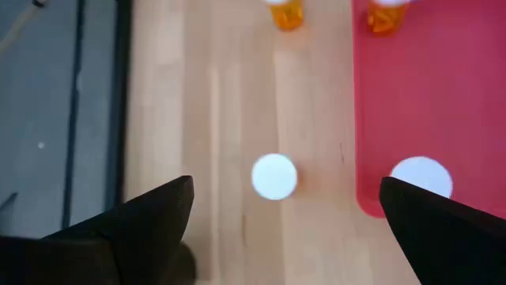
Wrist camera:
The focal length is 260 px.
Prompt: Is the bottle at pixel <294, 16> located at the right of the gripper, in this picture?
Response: Yes

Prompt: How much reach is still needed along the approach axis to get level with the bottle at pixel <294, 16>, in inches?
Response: 10.1

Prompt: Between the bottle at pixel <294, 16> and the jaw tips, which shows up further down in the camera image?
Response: The jaw tips

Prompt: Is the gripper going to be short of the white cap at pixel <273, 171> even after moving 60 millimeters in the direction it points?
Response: Yes

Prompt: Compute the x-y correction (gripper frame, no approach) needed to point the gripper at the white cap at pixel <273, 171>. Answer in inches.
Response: right 0.3, down 2.1

